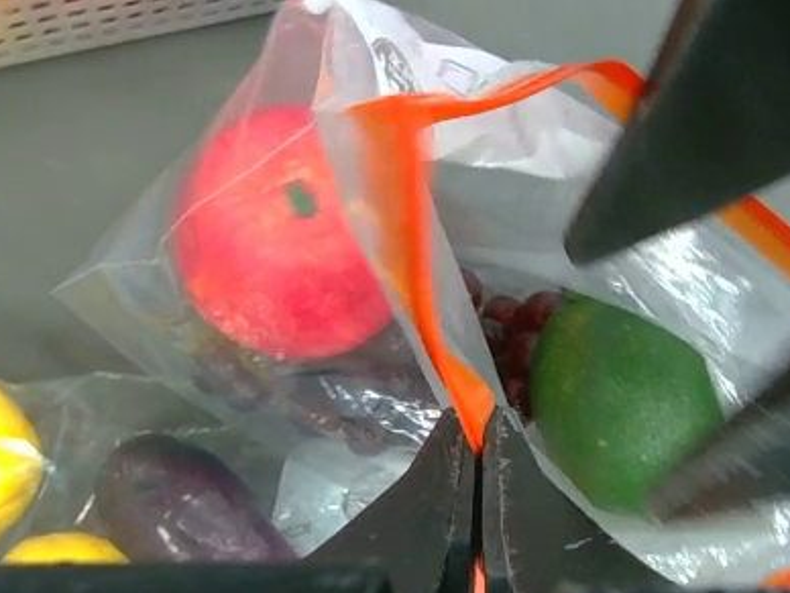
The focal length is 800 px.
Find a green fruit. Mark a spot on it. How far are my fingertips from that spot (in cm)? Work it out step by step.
Where the fingertips would meet: at (479, 428), depth ≈ 14.9 cm
Green fruit: at (624, 400), depth ≈ 26.6 cm
Ahead = object depth - fingertip depth = 26.6 - 14.9 = 11.7 cm
Right of the fingertips ≈ 4.9 cm
Down from the fingertips ≈ 0.6 cm
Straight-line distance = √(ahead² + right² + down²) = √(11.7² + 4.9² + 0.6²) = 12.7 cm
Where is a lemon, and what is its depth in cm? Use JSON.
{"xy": [64, 543], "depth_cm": 25.6}
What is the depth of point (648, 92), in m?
0.184
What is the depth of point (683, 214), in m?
0.207
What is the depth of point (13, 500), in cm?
25.5
